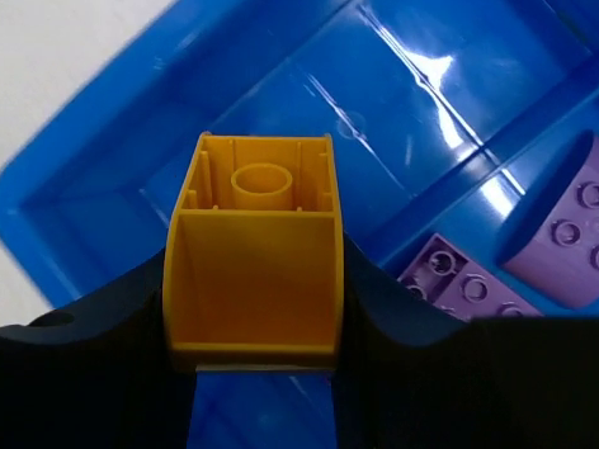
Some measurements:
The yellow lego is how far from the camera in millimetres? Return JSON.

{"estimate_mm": 98}

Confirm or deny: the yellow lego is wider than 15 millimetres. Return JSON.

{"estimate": true}

